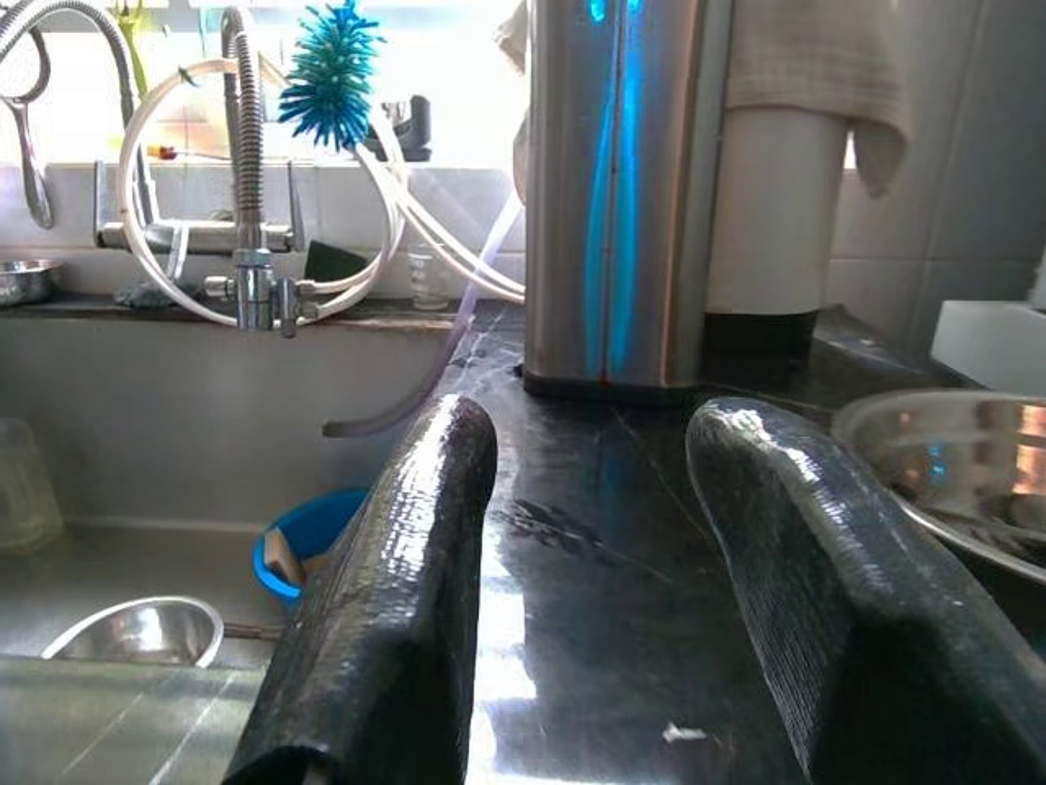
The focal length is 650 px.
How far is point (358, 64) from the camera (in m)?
0.413
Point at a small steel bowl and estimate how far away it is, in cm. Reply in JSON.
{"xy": [139, 628], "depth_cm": 53.3}
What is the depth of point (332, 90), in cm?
41.5
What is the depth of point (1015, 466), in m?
0.236
